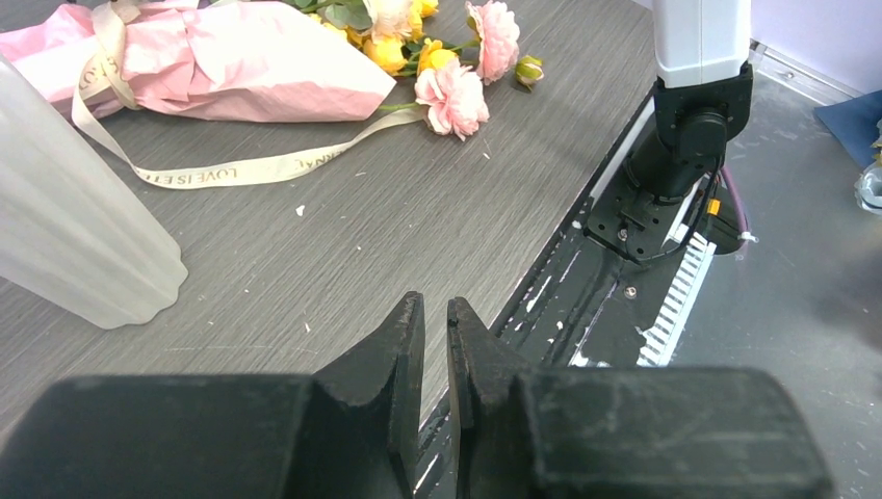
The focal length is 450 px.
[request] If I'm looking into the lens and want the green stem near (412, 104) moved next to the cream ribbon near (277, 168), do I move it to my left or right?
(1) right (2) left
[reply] 1
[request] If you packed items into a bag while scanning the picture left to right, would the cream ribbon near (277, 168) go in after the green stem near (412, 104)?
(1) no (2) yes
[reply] 1
